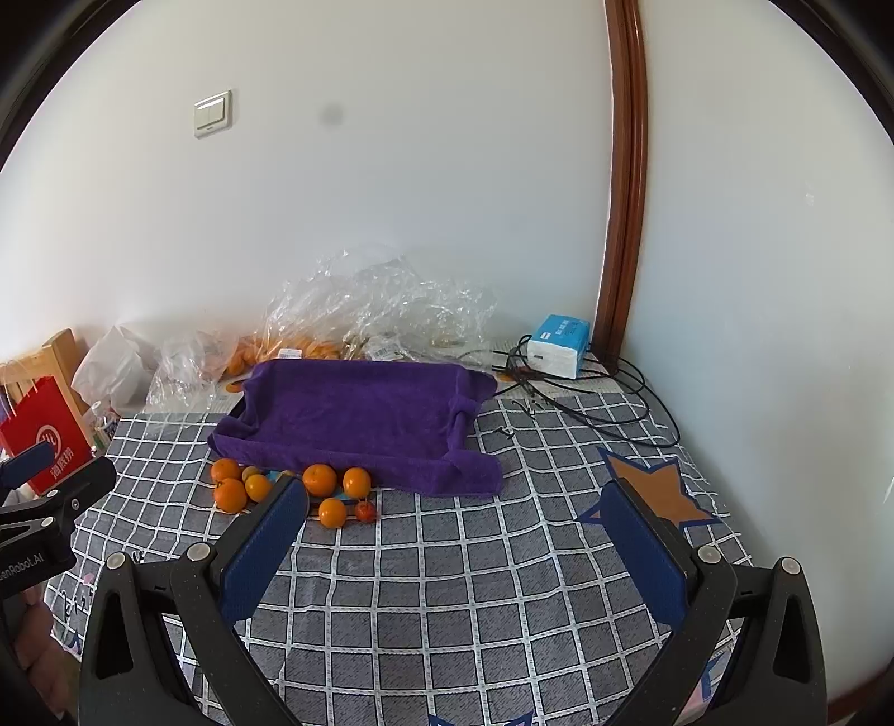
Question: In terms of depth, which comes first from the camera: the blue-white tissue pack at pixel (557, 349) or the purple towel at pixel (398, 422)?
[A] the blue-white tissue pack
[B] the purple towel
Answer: [B]

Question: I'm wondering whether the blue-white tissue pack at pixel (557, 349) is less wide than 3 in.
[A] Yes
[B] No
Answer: [B]

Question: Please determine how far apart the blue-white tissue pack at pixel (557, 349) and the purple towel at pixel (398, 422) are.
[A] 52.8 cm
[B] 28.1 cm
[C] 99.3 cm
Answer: [B]

